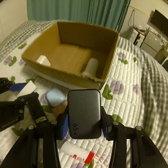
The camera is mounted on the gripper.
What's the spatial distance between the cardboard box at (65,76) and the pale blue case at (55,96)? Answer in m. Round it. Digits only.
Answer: 0.09
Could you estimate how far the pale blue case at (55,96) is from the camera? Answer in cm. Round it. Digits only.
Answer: 21
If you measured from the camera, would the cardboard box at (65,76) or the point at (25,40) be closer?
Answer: cardboard box at (65,76)
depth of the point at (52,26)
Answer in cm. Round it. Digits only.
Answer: 21
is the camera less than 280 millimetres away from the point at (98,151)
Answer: Yes.
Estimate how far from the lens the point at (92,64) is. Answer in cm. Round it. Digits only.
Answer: 23
